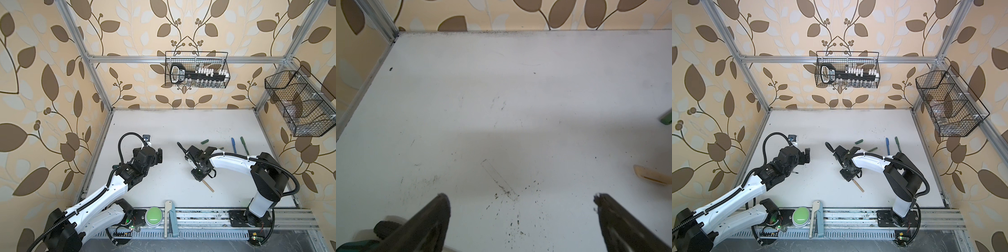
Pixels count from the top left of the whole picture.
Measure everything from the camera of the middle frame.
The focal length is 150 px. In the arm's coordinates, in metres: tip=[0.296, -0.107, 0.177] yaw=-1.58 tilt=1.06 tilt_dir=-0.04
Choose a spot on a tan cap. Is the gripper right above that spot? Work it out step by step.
Tan cap: pixel (653, 175)
Where the gripper would land: (517, 216)
Gap right in the picture ≈ 0.234 m
Gap up in the picture ≈ 0.055 m
Picture right, in the arm's axes = (cos(yaw), sin(yaw)) = (cos(-1.58), sin(-1.58)) = (-0.009, -1.000)
Picture up, in the arm's axes = (-sin(yaw), cos(yaw)) = (1.000, -0.009)
Move = gap right × picture right + gap up × picture up = 0.234 × (-0.009, -1.000) + 0.055 × (1.000, -0.009) = (0.053, -0.234) m
Goal = tip + move = (0.296, -0.107) + (0.053, -0.234) = (0.349, -0.341) m
Length of the move = √(0.053² + (-0.234)²) = 0.240 m
Lined up (within 0.02 m)? 0.240 ≥ 0.02, so no
